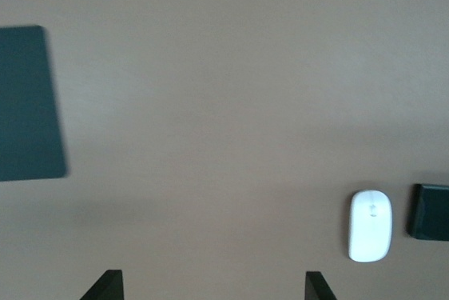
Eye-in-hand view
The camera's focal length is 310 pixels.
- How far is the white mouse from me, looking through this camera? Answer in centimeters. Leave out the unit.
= 45
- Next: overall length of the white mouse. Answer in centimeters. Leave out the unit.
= 11
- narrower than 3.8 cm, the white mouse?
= Nope.
